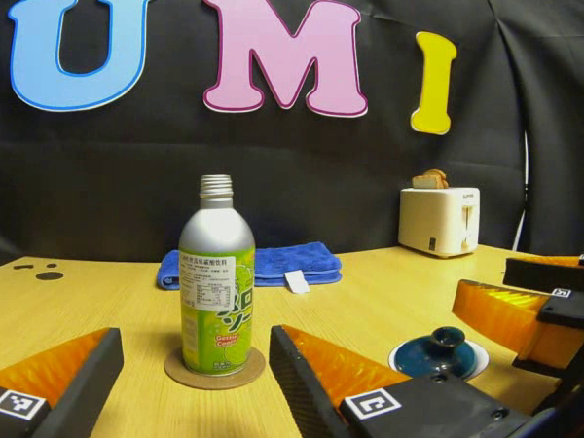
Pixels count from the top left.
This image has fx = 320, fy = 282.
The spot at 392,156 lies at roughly 70.6 cm from the camera.
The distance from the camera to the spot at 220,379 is 23.4 cm.
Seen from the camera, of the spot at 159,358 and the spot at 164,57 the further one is the spot at 164,57.
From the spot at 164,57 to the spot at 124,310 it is 48.9 cm.
